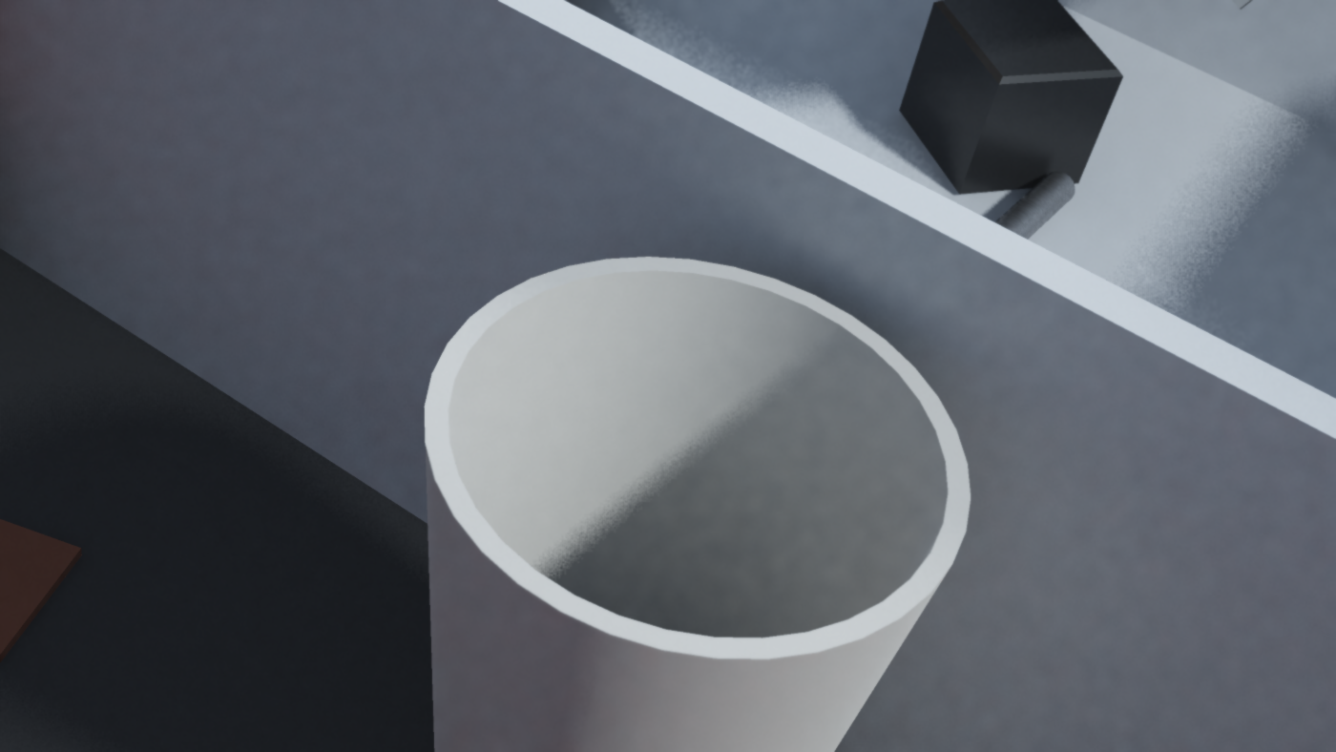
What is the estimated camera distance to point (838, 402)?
253 millimetres

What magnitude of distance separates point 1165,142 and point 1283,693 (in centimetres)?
27.0

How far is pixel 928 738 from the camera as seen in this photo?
0.297m

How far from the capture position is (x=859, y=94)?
18.95 inches

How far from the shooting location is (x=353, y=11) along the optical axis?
283 millimetres

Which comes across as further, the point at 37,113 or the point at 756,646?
the point at 37,113

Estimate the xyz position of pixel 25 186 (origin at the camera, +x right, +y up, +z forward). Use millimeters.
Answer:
(-133, 39, 363)

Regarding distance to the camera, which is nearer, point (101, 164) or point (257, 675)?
point (257, 675)

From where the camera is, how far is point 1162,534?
248 mm

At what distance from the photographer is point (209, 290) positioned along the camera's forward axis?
0.346m

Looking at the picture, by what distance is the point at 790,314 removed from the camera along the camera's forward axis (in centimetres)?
25.2

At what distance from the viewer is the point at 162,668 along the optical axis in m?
0.311

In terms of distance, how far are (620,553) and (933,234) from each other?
0.077m

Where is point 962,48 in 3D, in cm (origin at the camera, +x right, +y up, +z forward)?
(7.4, 8.3, 44.3)

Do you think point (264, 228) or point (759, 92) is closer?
point (264, 228)

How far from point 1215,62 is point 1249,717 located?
31.0cm

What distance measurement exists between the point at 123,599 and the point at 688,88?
0.146 meters
